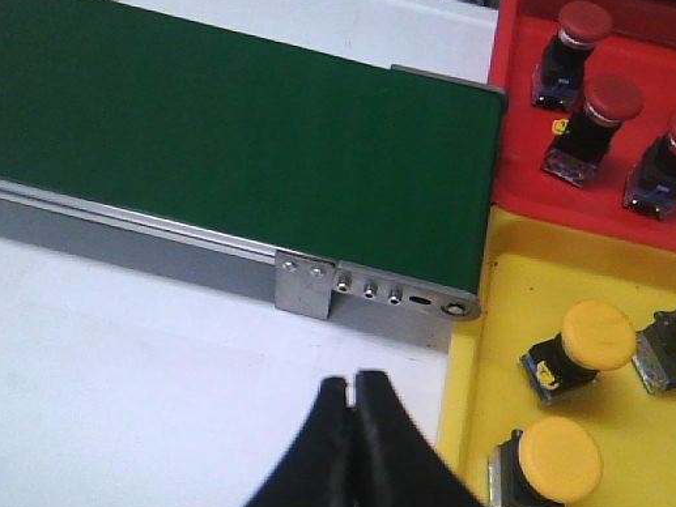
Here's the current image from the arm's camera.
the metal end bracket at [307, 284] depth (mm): 365
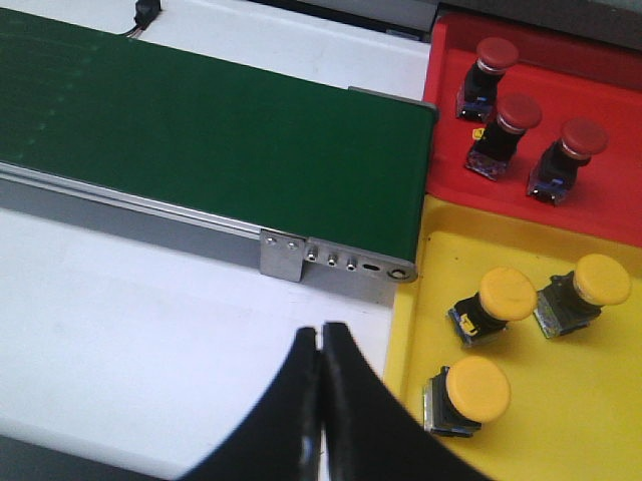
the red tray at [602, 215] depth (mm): 458
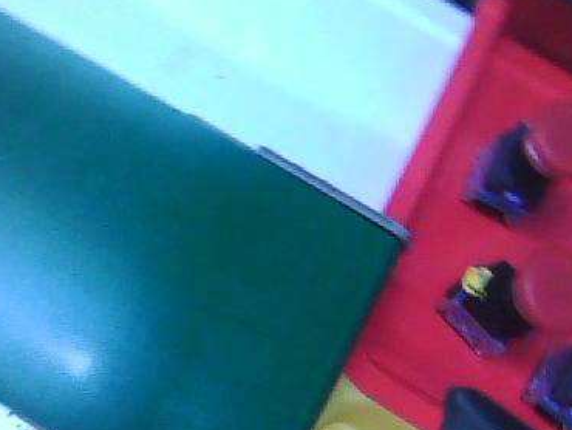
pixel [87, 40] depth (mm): 411
